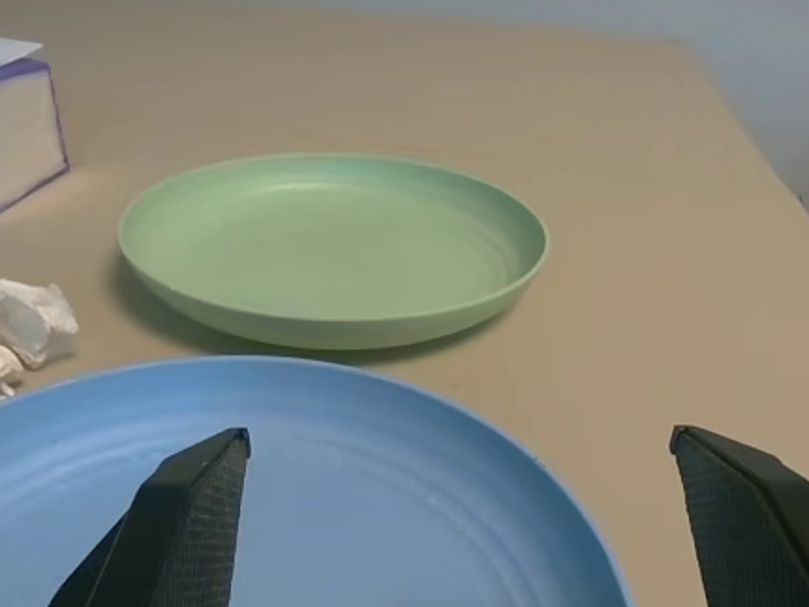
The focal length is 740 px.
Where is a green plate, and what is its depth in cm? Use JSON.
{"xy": [295, 250], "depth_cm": 36.2}
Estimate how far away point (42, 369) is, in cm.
28.1
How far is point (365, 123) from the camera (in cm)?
56.3
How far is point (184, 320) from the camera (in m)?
0.316
